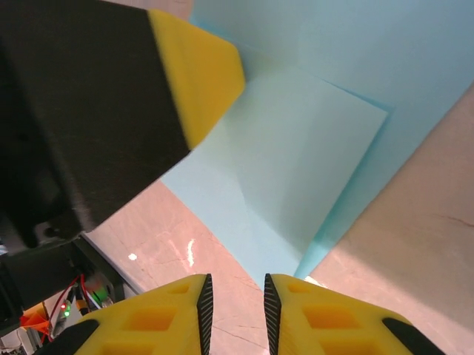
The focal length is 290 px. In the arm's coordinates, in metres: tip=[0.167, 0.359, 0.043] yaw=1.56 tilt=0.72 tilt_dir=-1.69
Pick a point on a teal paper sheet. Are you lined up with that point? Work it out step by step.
Teal paper sheet: pixel (264, 180)
Spot straight below the gripper: (293, 240)
Error right in the picture ~ -0.015 m
Error up in the picture ~ 0.023 m
Picture right, in the arm's axes = (cos(yaw), sin(yaw)) = (cos(1.56), sin(1.56)) = (0.011, 1.000)
Picture up, in the arm's axes = (-sin(yaw), cos(yaw)) = (-1.000, 0.011)
Move = error right * picture right + error up * picture up = -0.015 * (0.011, 1.000) + 0.023 * (-1.000, 0.011) = (-0.023, -0.015) m
New position = tip + move = (0.167, 0.359) + (-0.023, -0.015) = (0.144, 0.344) m
Distance to move = sqrt((-0.023)**2 + (-0.015)**2) = 0.027 m
Lined up (within 0.02 m)? 0.027 >= 0.02, so no
